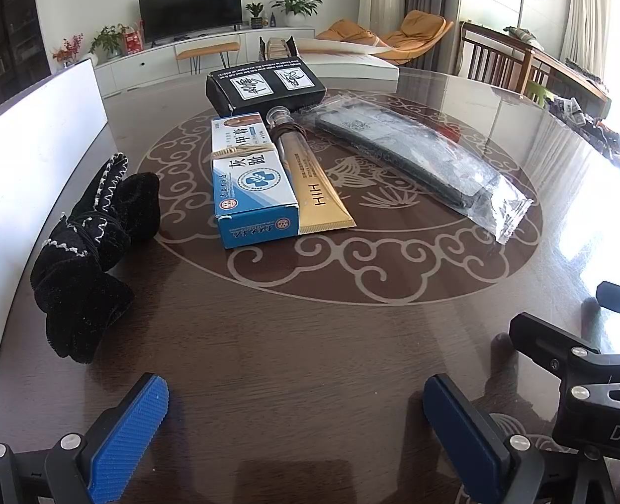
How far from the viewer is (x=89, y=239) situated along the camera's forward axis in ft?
0.360

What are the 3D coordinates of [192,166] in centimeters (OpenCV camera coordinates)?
(-9.1, -6.9, 22.3)

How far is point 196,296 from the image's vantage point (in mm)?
140

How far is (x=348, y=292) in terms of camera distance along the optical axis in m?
0.145

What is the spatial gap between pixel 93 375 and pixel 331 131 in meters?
0.244

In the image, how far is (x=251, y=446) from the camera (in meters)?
0.095

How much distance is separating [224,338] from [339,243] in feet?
0.259

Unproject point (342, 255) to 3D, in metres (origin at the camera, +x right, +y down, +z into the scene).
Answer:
(0.017, 0.002, 0.161)

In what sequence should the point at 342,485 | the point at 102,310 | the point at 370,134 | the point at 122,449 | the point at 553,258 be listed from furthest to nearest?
1. the point at 370,134
2. the point at 553,258
3. the point at 102,310
4. the point at 342,485
5. the point at 122,449

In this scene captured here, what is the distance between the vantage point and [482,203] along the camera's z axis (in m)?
0.190

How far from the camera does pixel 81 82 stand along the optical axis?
241mm

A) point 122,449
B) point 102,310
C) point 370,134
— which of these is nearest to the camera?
point 122,449

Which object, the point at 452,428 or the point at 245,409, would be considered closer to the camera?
the point at 452,428

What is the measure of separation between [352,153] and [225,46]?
8.288 ft

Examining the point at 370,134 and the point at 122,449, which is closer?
the point at 122,449

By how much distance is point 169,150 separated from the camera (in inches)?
9.65

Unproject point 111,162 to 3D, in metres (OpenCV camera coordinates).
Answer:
(-0.102, -0.050, 0.132)

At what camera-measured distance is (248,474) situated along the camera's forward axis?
87 mm

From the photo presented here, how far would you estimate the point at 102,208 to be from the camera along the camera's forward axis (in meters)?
0.123

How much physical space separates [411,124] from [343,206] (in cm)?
14.6

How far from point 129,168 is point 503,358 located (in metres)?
0.300

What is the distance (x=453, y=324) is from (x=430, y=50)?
2.767 m
